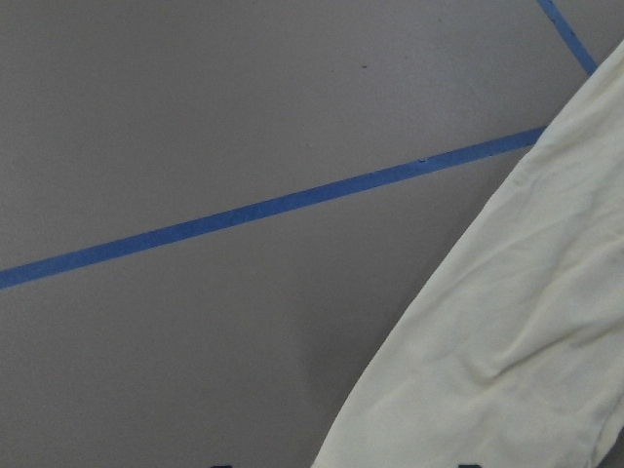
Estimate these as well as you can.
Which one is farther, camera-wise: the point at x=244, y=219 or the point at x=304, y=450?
the point at x=244, y=219

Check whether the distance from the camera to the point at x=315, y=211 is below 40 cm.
yes

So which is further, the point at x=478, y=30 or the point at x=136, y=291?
the point at x=478, y=30

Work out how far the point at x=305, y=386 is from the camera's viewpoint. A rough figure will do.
21 cm

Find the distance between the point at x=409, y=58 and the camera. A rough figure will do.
29 cm

